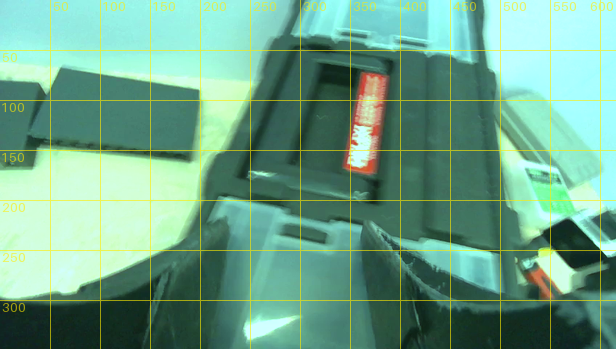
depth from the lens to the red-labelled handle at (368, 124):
0.198m
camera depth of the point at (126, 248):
0.320m
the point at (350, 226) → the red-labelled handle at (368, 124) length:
0.072m
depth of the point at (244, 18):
0.398m
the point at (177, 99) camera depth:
0.394m
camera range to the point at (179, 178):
0.371m
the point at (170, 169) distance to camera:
0.372m
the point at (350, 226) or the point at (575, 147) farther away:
the point at (575, 147)
